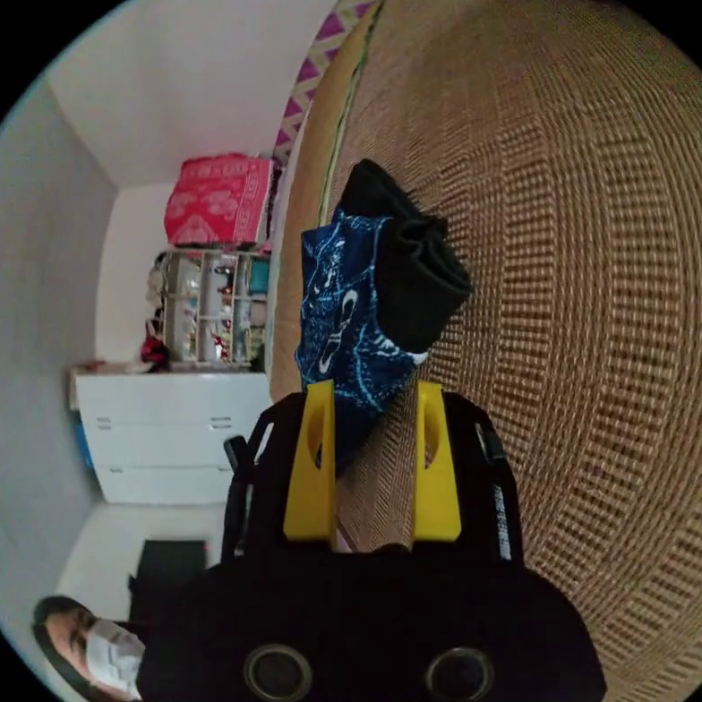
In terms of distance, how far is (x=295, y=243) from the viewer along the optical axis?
838 mm

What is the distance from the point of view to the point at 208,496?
2.045 m

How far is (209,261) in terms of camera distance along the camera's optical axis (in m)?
2.320

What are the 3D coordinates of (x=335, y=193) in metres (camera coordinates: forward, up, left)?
(0.444, 0.306, 0.036)

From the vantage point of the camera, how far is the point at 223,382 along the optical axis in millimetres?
2086

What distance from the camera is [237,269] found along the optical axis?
7.910 ft

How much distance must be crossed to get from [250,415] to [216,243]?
1628mm

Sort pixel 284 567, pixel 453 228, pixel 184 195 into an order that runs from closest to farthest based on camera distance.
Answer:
pixel 284 567
pixel 453 228
pixel 184 195

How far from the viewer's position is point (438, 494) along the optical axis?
61 mm

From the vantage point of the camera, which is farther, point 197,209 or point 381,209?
point 197,209

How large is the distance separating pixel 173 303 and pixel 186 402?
3.491 ft

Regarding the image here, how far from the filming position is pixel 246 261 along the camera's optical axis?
8.019 feet

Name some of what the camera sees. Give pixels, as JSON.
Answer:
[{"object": "woven mat", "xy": [625, 324]}, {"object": "black garment", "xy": [409, 261]}]

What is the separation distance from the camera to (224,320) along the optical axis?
8.021 ft

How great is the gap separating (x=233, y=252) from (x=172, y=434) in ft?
5.967

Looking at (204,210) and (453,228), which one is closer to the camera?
(453,228)

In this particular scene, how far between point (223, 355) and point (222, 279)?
2.548 feet

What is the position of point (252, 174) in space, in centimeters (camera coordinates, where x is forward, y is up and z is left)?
(191.6, 160.9, 90.7)
